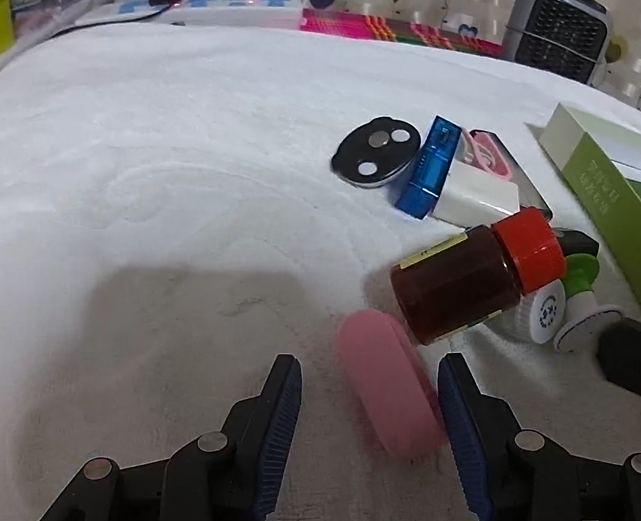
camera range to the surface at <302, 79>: 0.253 meters
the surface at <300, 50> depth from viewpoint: 0.286 meters
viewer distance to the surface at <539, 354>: 0.141 meters
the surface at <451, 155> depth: 0.180 meters
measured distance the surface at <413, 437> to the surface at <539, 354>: 0.074 meters
